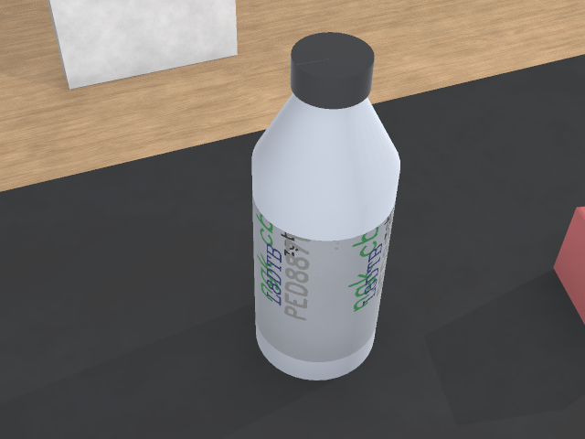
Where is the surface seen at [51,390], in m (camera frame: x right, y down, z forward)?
(-0.113, 0.080, 0.365)

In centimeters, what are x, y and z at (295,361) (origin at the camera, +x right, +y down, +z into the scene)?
(0.2, 6.6, 36.4)

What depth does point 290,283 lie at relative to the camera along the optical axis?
1.070 ft

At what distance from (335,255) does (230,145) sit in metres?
0.20

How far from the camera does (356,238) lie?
1.003 ft

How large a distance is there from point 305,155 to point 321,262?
0.159 feet

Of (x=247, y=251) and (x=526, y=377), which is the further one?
(x=247, y=251)

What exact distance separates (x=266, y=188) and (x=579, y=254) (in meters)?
0.18

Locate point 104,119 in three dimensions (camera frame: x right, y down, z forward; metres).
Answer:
(-0.369, -0.197, 1.527)

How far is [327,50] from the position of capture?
11.02 inches

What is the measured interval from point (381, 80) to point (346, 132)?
4.562ft

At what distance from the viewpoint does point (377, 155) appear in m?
0.29

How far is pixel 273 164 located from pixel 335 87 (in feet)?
0.14

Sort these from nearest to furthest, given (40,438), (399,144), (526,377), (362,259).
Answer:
1. (362,259)
2. (40,438)
3. (526,377)
4. (399,144)

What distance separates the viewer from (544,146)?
0.50m

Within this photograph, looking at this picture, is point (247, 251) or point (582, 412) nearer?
point (582, 412)

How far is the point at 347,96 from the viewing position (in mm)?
274

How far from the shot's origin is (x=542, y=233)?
44.4cm

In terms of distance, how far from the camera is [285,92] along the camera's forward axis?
5.251 ft

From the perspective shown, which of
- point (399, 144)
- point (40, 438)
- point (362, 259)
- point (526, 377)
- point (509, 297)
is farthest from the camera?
point (399, 144)

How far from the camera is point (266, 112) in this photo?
1.55m

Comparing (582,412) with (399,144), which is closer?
(582,412)

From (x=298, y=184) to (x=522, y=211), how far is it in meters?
0.21
